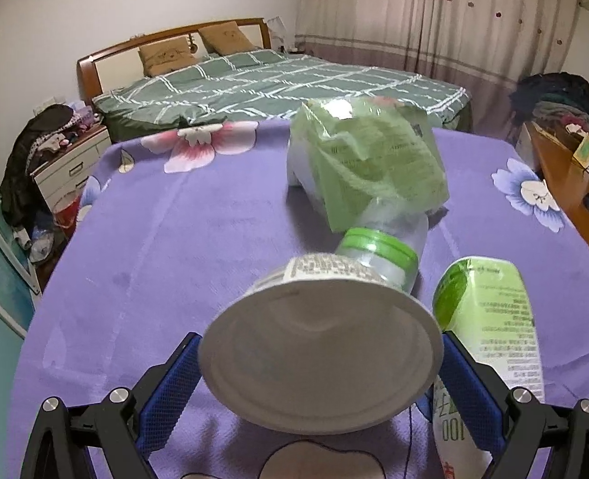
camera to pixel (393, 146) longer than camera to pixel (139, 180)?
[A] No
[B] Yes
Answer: [A]
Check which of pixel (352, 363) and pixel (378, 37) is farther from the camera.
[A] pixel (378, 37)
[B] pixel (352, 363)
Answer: [A]
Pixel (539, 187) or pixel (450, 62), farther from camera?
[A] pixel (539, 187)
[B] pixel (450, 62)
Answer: [B]
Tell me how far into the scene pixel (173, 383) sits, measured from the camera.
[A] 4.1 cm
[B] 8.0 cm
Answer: [B]
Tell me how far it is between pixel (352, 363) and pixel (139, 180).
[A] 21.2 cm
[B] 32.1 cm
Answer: [B]
